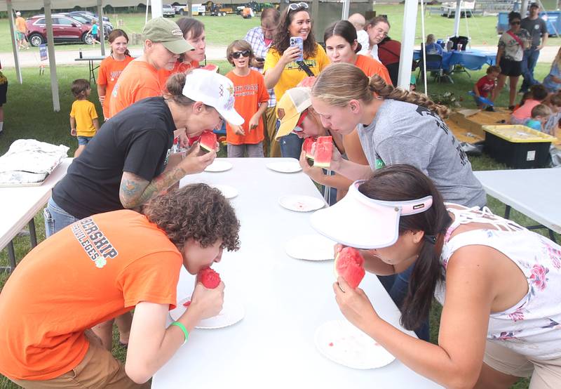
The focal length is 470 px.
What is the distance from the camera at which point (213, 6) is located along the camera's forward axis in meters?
27.2

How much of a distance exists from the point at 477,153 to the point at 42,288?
618 cm

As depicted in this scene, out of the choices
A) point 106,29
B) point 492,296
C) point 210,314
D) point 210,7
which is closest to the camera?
point 492,296

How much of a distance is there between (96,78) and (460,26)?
20.4 meters

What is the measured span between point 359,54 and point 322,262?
252cm

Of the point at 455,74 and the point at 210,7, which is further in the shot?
the point at 210,7

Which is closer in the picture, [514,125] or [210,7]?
[514,125]

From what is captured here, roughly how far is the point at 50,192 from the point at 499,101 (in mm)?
10281

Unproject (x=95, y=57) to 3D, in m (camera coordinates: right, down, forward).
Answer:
(-5.02, -3.73, 12.76)

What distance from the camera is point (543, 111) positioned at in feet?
21.4

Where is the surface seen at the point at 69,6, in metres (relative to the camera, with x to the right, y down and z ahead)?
(-5.76, -5.12, 12.82)

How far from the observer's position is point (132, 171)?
6.63ft

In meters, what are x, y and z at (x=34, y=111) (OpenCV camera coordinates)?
(-4.86, -1.64, 9.29)

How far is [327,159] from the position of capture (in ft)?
8.32

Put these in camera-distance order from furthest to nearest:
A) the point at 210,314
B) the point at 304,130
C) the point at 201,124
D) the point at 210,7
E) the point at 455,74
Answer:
the point at 210,7, the point at 455,74, the point at 304,130, the point at 201,124, the point at 210,314

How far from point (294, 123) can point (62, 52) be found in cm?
1995

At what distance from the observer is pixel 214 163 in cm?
354

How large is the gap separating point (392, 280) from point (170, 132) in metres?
1.46

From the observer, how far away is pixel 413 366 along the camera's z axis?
50.1 inches

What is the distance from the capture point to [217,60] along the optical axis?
666 inches

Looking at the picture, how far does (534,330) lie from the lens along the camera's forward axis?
4.77 ft

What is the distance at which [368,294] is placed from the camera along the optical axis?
186 cm
